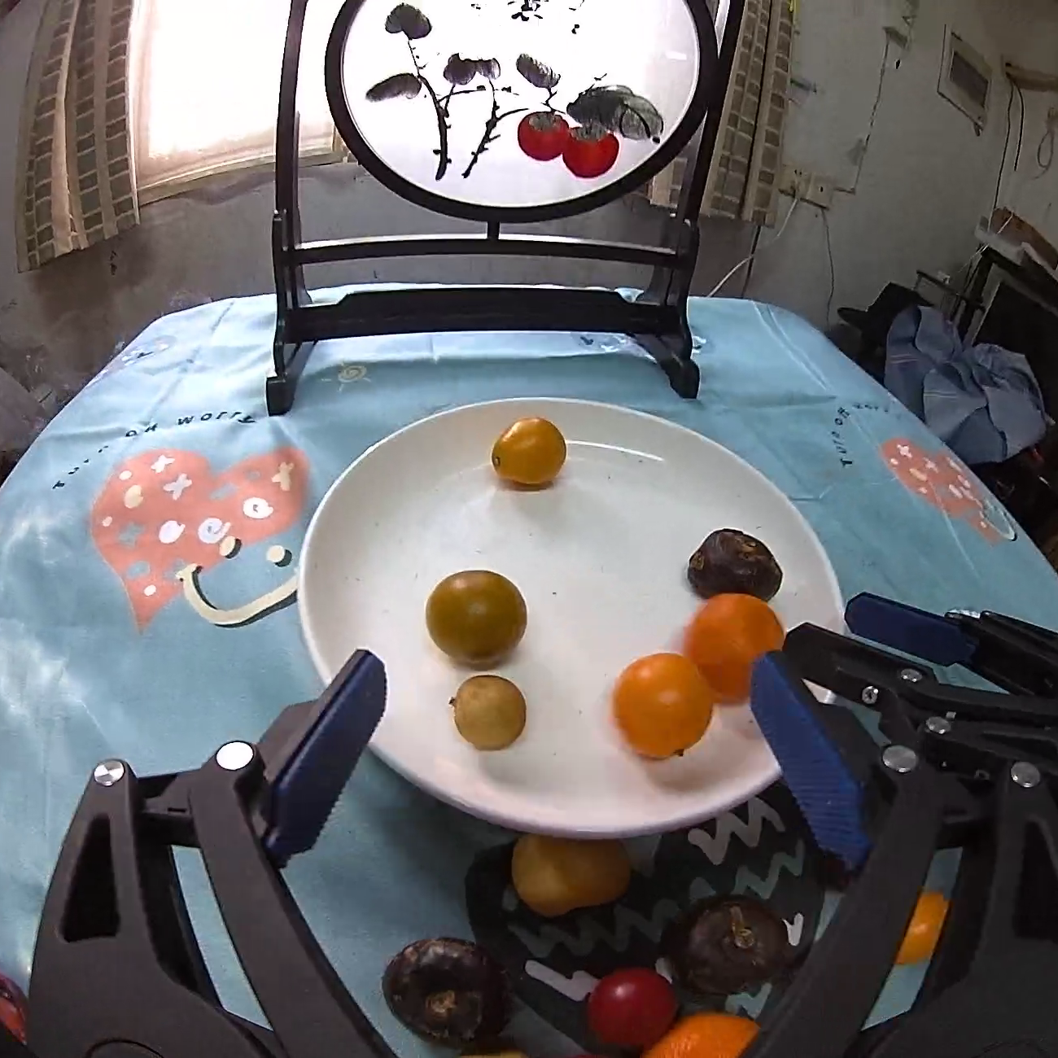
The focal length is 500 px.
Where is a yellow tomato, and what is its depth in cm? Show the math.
Position in the image: (530, 452)
Opposite edges: (491, 453), (566, 453)
Apparent size = 566 - 491 = 75 px
Actual size ~ 4.2 cm
Depth = focal length * actual size / apparent size = 500 * 4.2 / 75 = 28.0 cm
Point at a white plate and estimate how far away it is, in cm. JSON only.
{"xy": [371, 522], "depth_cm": 23.8}
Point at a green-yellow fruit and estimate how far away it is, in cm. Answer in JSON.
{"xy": [477, 615], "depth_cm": 18.3}
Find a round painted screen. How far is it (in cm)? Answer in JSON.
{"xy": [522, 107], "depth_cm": 28.5}
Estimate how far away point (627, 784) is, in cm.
16.8
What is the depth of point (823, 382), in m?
0.465
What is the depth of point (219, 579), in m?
0.207
